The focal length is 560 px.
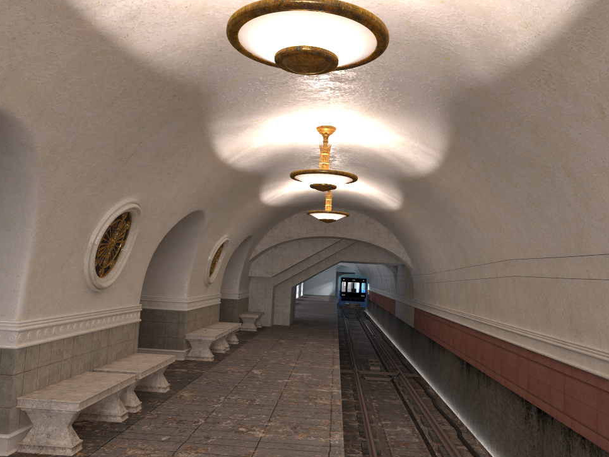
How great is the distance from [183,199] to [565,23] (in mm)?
6270

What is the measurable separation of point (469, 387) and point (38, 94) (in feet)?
31.2

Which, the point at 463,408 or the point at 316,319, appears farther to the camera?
the point at 316,319

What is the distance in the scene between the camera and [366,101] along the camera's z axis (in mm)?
6885

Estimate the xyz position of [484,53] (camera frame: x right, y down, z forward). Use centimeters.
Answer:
(148, -143, 459)

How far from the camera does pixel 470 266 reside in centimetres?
1001

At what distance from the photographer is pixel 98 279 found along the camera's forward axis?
680 centimetres

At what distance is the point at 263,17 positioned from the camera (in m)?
3.16

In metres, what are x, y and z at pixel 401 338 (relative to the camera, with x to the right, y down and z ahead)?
(3.85, 4.33, 22.13)

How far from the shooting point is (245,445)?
5859 millimetres

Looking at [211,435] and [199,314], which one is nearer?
[211,435]

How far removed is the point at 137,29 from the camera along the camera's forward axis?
14.1 feet

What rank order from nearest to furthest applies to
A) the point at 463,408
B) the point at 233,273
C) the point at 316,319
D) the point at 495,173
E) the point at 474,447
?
1. the point at 495,173
2. the point at 474,447
3. the point at 463,408
4. the point at 233,273
5. the point at 316,319

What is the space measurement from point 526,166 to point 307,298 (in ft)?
133

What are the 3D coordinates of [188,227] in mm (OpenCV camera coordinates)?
(-2233, -19, 10779)

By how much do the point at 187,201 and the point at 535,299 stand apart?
5.31 metres

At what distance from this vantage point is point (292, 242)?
1872 centimetres

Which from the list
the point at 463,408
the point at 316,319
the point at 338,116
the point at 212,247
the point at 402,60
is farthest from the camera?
the point at 316,319

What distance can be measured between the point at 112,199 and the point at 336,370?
20.0 ft

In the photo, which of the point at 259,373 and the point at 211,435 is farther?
the point at 259,373

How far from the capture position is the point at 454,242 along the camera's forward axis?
10773 millimetres

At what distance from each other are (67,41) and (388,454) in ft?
26.7

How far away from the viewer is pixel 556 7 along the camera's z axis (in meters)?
3.55
